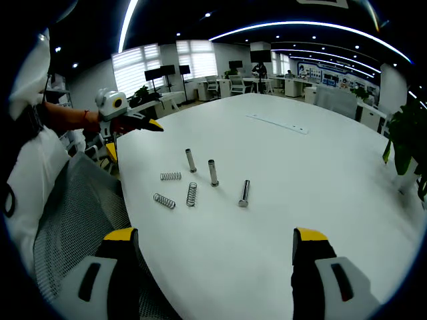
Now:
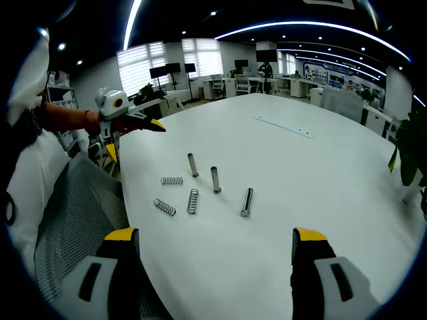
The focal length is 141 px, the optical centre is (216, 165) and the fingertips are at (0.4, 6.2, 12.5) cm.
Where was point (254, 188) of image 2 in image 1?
[250, 180]
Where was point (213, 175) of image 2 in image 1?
[211, 168]
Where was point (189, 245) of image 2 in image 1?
[189, 237]
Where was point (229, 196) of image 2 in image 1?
[227, 189]
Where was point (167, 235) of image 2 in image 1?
[167, 227]
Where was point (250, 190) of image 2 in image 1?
[247, 182]
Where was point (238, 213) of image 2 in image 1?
[236, 203]
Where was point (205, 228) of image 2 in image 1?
[204, 220]
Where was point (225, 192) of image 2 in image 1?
[223, 185]
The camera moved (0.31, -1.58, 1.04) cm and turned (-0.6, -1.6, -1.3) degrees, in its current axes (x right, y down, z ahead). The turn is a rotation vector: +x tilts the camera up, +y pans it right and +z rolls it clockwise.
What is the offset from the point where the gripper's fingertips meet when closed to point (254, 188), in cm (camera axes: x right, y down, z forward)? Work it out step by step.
Same point in image 1: (250, 180)
Lens distortion: small
Corrected for the turn = (250, 180) rotated by (0.6, 1.6, 1.3) degrees = (254, 179)
Disparity in y = 179 - 188 = -9 px, too small to triangulate
Depth by eye: about 27.6 cm
Right of the camera: about 7.8 cm
Down from the camera: about 4.8 cm
From the fingertips = (right, down, depth) - fingertips = (7.8, 4.8, 27.6) - (0.4, 6.2, 12.5) = (7.4, -1.4, 15.1) cm
Between the fingers? no
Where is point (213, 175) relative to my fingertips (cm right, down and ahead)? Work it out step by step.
Same point in image 1: (211, 168)
Lens distortion: small
Corrected for the turn = (211, 168) rotated by (0.6, 1.6, 1.3) degrees = (215, 166)
Disparity in y = 166 - 175 = -9 px, too small to triangulate
Depth by eye: about 25.4 cm
Right of the camera: about -0.4 cm
Down from the camera: about 1.9 cm
From the fingertips = (right, down, depth) - fingertips = (-0.4, 1.9, 25.4) - (0.4, 6.2, 12.5) = (-0.8, -4.3, 12.9) cm
Between the fingers? no
